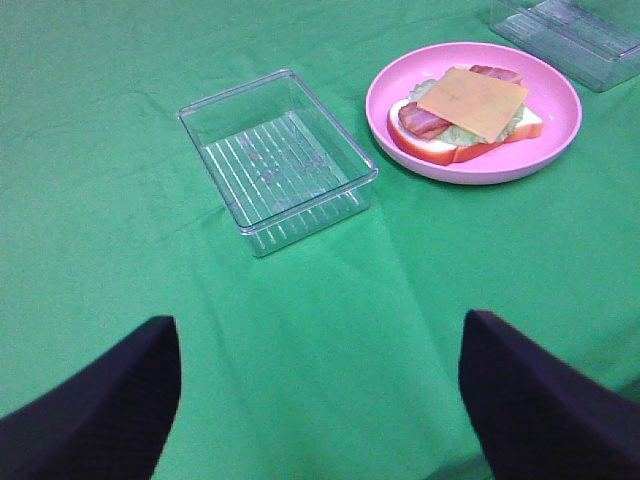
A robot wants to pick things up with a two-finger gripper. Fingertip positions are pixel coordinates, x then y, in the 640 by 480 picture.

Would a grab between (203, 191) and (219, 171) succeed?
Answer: No

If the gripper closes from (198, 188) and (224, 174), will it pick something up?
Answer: Yes

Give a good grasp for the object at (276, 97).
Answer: [[204, 196], [230, 185]]

